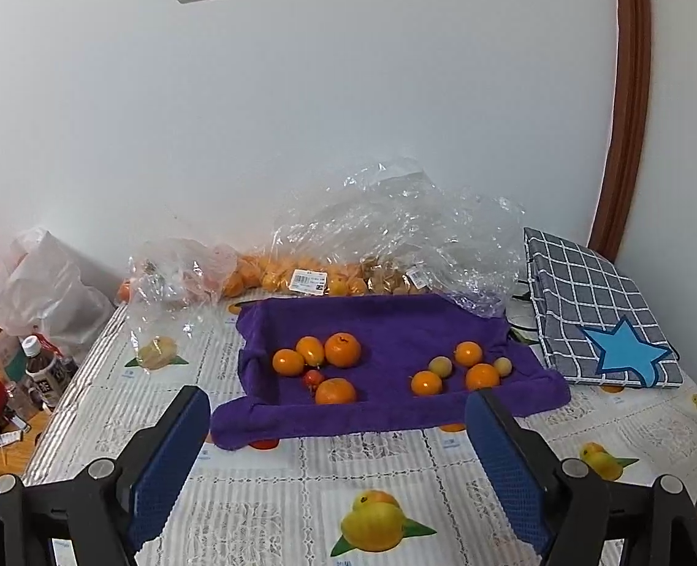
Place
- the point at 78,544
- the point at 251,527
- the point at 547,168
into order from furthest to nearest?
1. the point at 547,168
2. the point at 251,527
3. the point at 78,544

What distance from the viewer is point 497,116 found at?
0.595 meters

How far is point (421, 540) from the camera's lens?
252 mm

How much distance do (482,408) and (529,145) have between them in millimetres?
675

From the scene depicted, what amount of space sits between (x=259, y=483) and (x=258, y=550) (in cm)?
7.0

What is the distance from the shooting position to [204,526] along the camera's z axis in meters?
0.250

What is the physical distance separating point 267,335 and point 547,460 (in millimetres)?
417

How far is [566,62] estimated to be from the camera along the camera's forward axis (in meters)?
0.541

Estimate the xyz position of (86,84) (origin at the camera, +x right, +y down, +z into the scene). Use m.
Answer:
(-0.454, -0.352, 0.471)

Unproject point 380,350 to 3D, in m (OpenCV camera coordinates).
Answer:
(0.041, 0.086, 0.477)

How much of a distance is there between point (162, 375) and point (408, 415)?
0.297 metres

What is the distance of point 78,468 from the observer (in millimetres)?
275

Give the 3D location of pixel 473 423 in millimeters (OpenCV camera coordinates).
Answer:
(41, 45, 111)

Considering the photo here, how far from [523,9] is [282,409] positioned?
73.3 centimetres

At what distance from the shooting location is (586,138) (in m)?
0.623

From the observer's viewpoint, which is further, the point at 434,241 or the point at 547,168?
the point at 547,168

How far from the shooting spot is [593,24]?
49.4 cm

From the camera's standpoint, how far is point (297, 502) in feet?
0.933

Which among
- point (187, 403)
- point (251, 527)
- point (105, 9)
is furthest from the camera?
point (105, 9)

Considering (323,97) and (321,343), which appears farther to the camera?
(323,97)

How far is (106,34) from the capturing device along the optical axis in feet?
1.424

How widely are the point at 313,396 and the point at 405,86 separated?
1.625 feet
